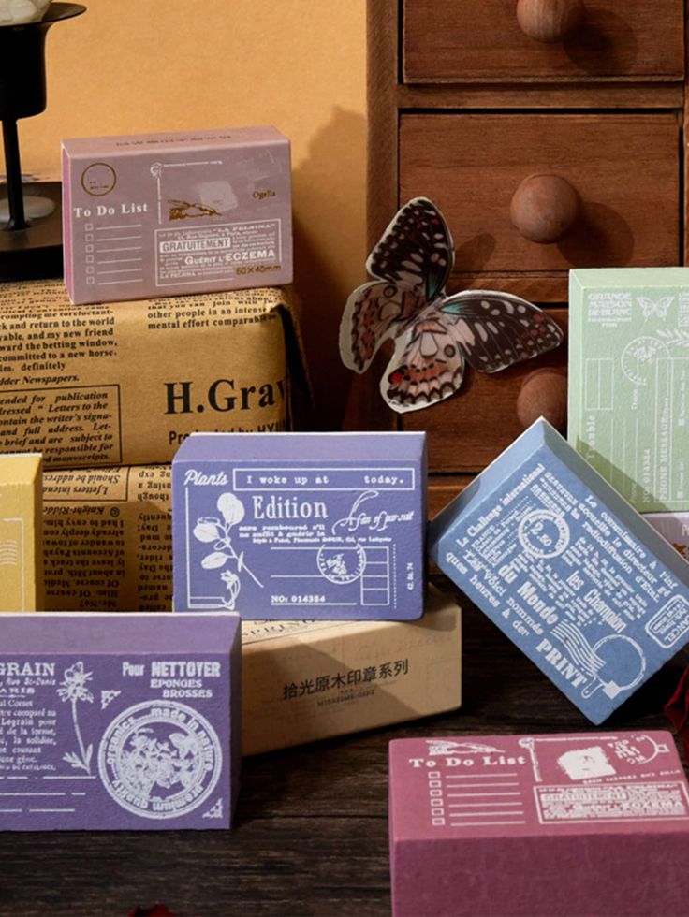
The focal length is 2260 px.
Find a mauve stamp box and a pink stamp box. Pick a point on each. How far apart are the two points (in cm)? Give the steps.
Mauve stamp box: at (300, 525), depth ≈ 53.6 cm
Pink stamp box: at (176, 213), depth ≈ 58.1 cm
Difference across the image ≈ 8.5 cm
Depth difference = 58.1 - 53.6 = 4.5 cm
Straight-line distance = √(difference across the image² + depth difference²) = √(8.5² + 4.5²) = 9.6 cm
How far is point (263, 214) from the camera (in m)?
0.589
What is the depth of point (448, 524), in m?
0.543
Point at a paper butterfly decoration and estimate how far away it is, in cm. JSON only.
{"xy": [433, 315], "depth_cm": 60.8}
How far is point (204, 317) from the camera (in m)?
0.584
